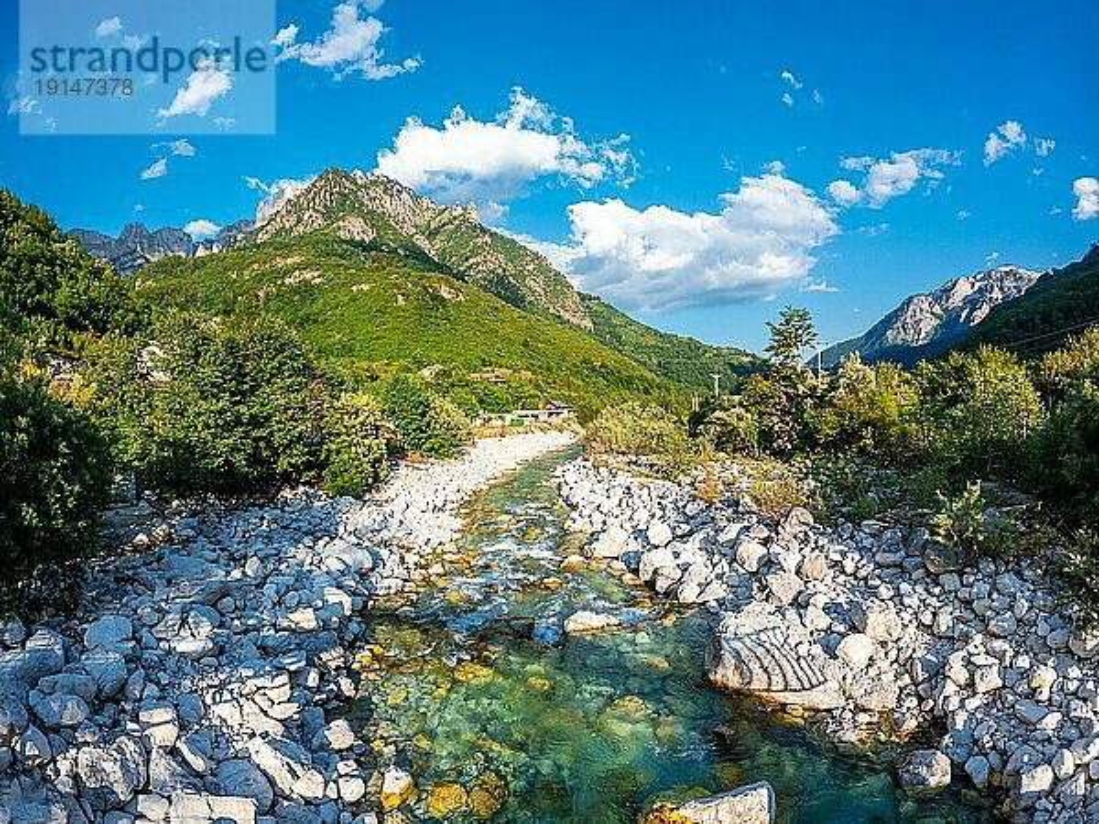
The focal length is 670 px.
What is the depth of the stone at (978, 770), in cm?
681.6
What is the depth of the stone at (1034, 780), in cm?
630.5
